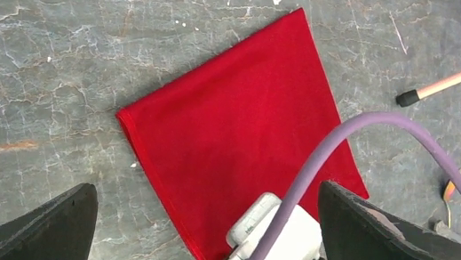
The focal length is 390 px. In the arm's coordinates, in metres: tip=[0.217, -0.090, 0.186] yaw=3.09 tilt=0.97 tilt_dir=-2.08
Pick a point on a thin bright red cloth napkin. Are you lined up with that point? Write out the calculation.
Thin bright red cloth napkin: at (226, 131)
Going straight down, the gripper lands at: (80, 158)
Gap right in the image ≈ 0.139 m
Gap up in the image ≈ 0.020 m
Image right, in the arm's axes = (cos(yaw), sin(yaw)) = (cos(3.09), sin(3.09)) = (-0.999, 0.052)
Image up, in the arm's axes = (-sin(yaw), cos(yaw)) = (-0.052, -0.999)
Move = gap right · image right + gap up · image up = 0.139 · (-0.999, 0.052) + 0.020 · (-0.052, -0.999) = (-0.140, -0.013) m
Target = tip + move = (0.217, -0.090) + (-0.140, -0.013) = (0.077, -0.103) m
Length of the move = √((-0.140)² + (-0.013)²) = 0.141 m
Lined up (within 0.02 m)? 0.141 ≥ 0.02, so no
